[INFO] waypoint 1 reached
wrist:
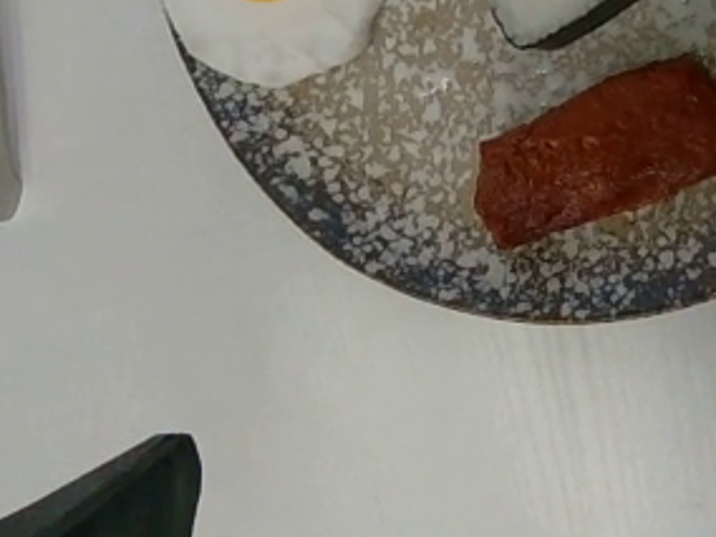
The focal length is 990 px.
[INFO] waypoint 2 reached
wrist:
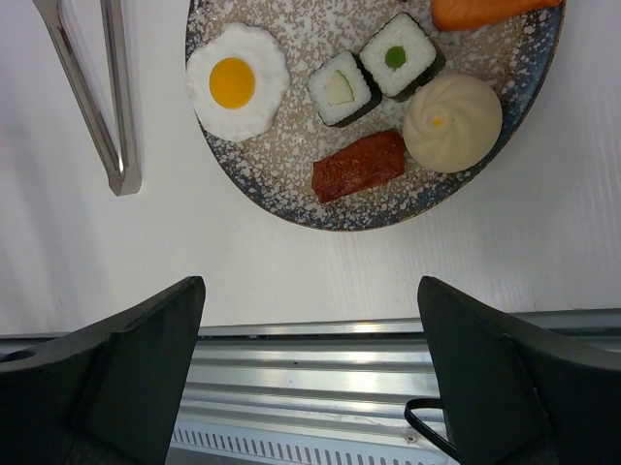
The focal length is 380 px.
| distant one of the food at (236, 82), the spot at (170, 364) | The food at (236, 82) |
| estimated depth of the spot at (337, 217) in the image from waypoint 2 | 0.30 m |
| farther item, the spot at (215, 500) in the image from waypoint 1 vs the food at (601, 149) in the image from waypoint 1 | The spot at (215, 500) in the image from waypoint 1 |
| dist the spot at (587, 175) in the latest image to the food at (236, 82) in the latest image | 0.26 m |
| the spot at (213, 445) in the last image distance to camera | 0.43 m |
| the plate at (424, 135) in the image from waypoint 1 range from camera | 0.31 m |
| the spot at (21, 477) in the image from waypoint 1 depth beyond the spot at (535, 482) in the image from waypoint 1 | 0.13 m |
